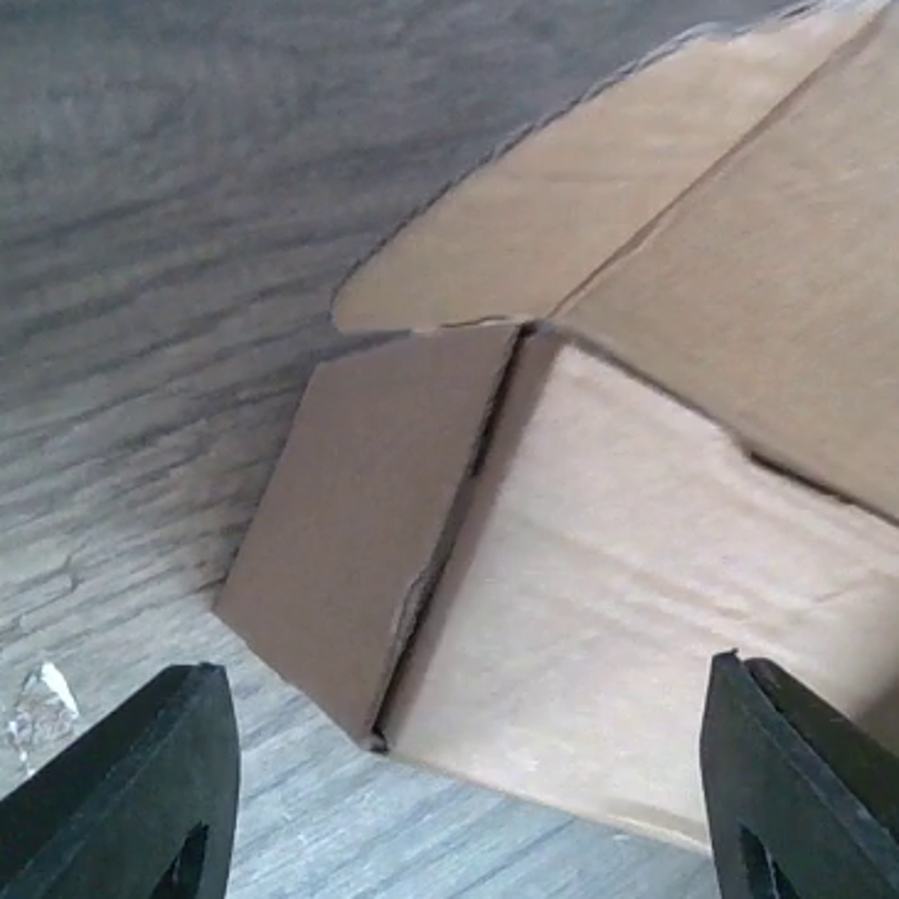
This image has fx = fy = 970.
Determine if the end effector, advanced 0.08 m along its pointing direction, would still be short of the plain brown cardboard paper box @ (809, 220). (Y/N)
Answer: N
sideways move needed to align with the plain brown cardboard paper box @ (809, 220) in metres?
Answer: That's 0.038 m right.
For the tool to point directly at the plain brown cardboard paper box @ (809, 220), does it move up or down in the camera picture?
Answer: Go up.
